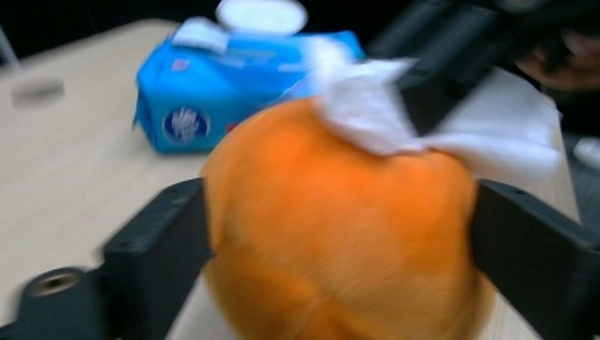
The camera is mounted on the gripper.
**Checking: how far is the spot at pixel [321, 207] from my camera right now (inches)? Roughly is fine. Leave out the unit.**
4

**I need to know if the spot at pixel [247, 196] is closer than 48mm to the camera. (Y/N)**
N.

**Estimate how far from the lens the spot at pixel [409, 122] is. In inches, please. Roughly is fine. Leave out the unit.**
4

